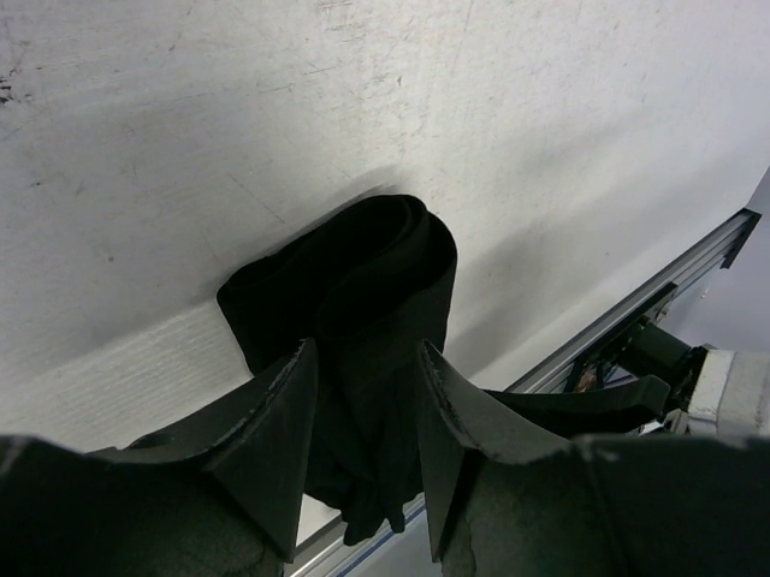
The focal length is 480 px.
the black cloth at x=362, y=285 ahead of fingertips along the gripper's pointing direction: 2.3cm
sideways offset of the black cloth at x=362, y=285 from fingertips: 0.2cm to the left
